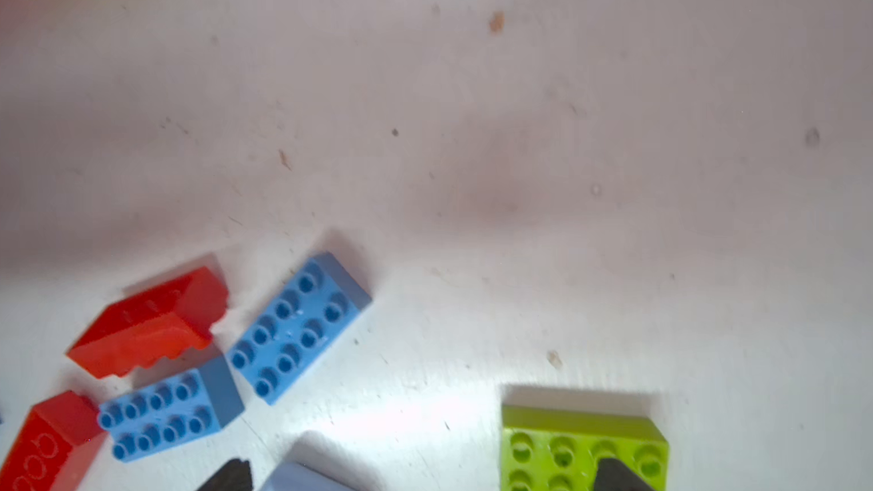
1. With respect to the stud-up blue lego at (320, 301), does a leftward slide of the gripper in the camera image move it away from it or toward it?
toward it
2. With x increasing to the right across the image, is the x-coordinate of the stud-up blue lego at (320, 301) greater than that of the lime green lego at (556, 444)?
no
